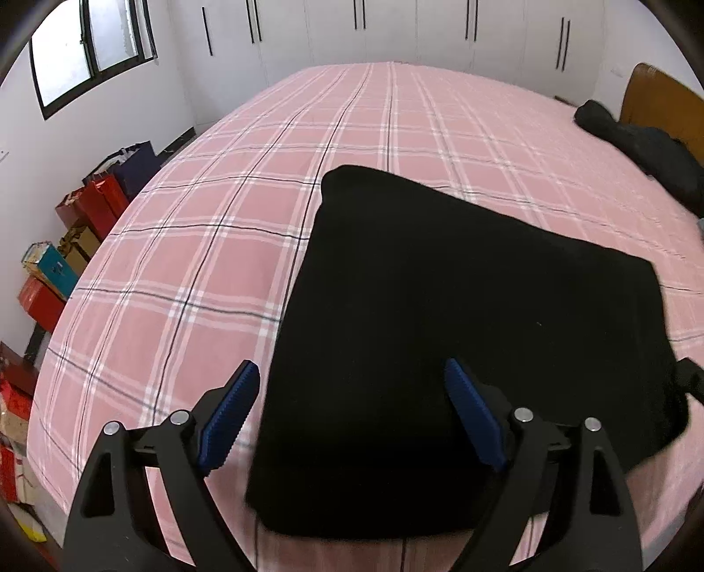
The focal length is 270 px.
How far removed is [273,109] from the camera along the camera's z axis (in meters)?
0.48

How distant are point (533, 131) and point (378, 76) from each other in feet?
1.69

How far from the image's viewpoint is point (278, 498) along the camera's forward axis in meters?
0.11

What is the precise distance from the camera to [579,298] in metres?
0.16

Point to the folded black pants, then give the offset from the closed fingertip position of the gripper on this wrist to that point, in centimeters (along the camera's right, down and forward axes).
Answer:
(462, 335), offset (6.9, -0.5, 2.3)

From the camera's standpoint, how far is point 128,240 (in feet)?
0.82

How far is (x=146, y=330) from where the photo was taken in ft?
0.59

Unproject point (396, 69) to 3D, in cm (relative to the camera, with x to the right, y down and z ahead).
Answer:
(17.5, -81.0, 77.2)

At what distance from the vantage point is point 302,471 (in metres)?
0.12

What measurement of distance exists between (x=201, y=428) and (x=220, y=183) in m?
0.32

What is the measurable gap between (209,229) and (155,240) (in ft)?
0.24

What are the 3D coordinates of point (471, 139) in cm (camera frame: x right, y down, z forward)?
(19.7, -23.8, 36.3)

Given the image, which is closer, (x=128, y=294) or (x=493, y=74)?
(x=128, y=294)

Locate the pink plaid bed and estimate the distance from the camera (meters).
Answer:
(211, 247), 0.233 meters

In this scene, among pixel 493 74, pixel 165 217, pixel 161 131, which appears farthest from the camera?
pixel 161 131

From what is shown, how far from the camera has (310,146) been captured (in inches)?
13.51

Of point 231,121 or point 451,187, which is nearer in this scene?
point 451,187

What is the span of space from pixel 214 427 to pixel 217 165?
1.221 ft

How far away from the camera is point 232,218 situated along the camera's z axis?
0.26 meters
